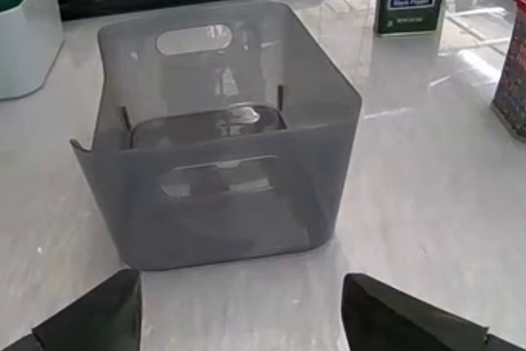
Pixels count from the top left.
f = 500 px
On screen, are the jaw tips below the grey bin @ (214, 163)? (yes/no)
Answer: Yes.
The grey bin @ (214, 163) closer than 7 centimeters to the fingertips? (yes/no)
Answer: No.
